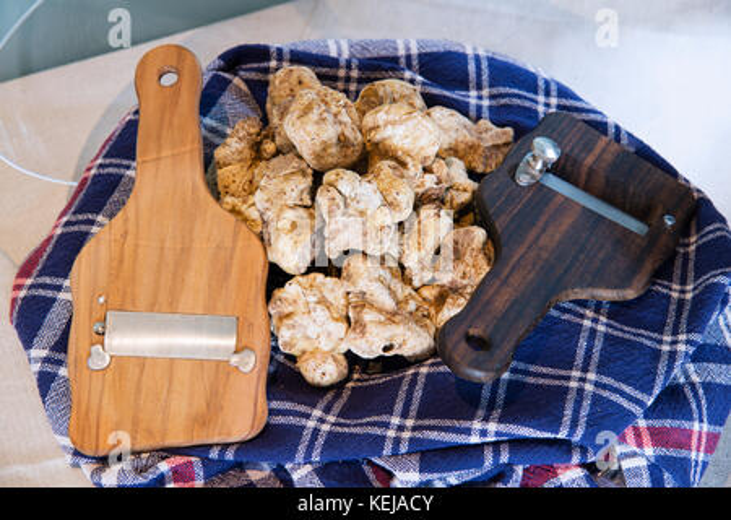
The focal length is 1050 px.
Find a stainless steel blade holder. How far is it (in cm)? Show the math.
Pixel: (168, 338)
Endpoints: (95, 332), (255, 355)
Apparent span = sqrt((255 - 95)^2 + (355 - 332)^2) = 162 px
Real span ≈ 10.0 cm
Depth = focal length * real span / apparent span = 1050 * 10.0 / 162 = 64.8 cm
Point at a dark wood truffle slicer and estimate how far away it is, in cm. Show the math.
Pixel: (561, 236)
Endpoints: (447, 363), (635, 155)
Apparent span = sqrt((635 - 447)^2 + (363 - 155)^2) = 280 px
Real span ≈ 18.3 cm
Depth = focal length * real span / apparent span = 1050 * 18.3 / 280 = 68.6 cm
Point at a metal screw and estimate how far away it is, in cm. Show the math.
Pixel: (536, 161)
Endpoints: (519, 184), (553, 140)
Apparent span = sqrt((553 - 519)^2 + (184 - 140)^2) = 56 px
Real span ≈ 3.6 cm
Depth = focal length * real span / apparent span = 1050 * 3.6 / 56 = 67.5 cm
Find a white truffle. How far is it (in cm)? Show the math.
Pixel: (384, 312)
Endpoints: (348, 259), (416, 358)
Apparent span = sqrt((416 - 348)^2 + (358 - 259)^2) = 120 px
Real span ≈ 7.5 cm
Depth = focal length * real span / apparent span = 1050 * 7.5 / 120 = 65.6 cm
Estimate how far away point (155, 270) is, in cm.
65.8
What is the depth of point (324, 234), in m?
0.66
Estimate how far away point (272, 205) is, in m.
0.66
